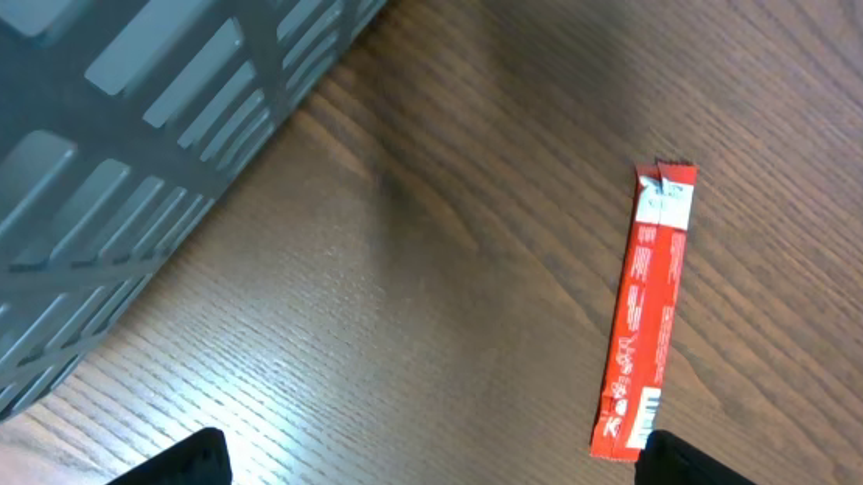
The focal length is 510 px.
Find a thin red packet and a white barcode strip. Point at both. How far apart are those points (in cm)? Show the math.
Thin red packet: at (666, 179), depth ≈ 26.3 cm
White barcode strip: at (649, 404), depth ≈ 25.9 cm
Difference in the image plane ≈ 11.7 cm
Depth difference = 26.3 - 25.9 = 0.4 cm
Total distance = sqrt(difference in the image plane^2 + depth difference^2) = sqrt(11.7^2 + 0.4^2) = 11.7 cm
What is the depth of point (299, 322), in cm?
24.4
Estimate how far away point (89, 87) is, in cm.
7.9
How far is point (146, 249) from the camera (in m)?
0.18
